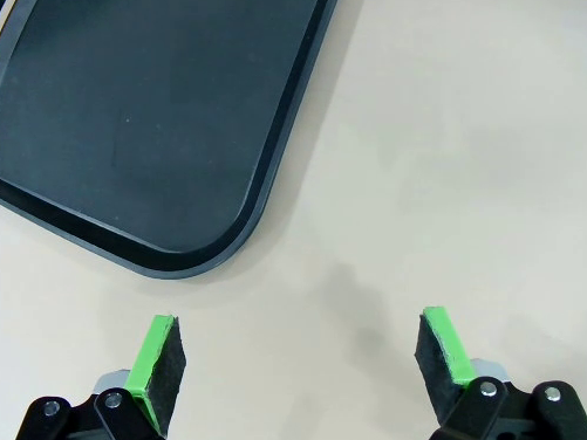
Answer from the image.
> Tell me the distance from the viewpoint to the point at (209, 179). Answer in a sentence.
From the viewpoint of this photo, the point at (209, 179) is 23.9 centimeters away.
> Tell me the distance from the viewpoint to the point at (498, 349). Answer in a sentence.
From the viewpoint of this photo, the point at (498, 349) is 21.1 centimeters away.
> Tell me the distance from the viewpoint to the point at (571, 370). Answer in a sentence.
From the viewpoint of this photo, the point at (571, 370) is 20.2 centimeters away.
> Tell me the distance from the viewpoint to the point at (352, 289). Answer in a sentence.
From the viewpoint of this photo, the point at (352, 289) is 22.7 centimeters away.
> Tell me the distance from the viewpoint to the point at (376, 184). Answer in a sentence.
From the viewpoint of this photo, the point at (376, 184) is 22.7 centimeters away.
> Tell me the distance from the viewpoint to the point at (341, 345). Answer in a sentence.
From the viewpoint of this photo, the point at (341, 345) is 22.6 centimeters away.
